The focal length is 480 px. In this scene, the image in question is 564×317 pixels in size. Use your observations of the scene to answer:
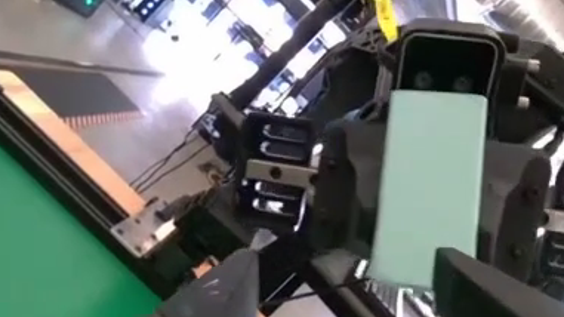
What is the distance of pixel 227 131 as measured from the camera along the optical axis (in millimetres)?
1090

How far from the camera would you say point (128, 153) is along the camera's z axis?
9.659ft

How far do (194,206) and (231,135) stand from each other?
49.2 cm

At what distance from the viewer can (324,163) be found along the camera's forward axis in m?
0.213

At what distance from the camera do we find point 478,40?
21.9 centimetres

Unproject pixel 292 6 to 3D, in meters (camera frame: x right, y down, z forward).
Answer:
(0.098, -1.392, 4.543)

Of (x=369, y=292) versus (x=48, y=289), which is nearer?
(x=48, y=289)

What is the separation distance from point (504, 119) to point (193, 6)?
15.808 feet

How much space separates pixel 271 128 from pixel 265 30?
453.9 centimetres

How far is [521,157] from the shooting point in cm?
19.0

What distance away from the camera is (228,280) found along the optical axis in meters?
0.087

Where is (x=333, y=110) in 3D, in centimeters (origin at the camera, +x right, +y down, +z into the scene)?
(6.4, -5.9, 60.0)

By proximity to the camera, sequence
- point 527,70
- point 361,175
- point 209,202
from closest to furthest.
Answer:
point 361,175, point 527,70, point 209,202

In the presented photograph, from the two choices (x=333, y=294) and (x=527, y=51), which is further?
(x=333, y=294)

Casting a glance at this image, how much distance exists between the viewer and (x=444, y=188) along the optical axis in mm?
141

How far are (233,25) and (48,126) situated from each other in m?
4.194

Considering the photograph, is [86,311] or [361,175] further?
[86,311]

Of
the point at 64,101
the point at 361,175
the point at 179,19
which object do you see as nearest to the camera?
the point at 361,175

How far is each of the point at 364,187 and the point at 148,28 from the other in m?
5.128

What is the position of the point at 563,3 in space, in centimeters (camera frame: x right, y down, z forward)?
(199.5, -109.5, 340.0)

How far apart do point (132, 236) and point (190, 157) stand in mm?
3033

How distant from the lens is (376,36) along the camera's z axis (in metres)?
0.575

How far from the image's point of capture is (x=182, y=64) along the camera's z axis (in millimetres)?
4884
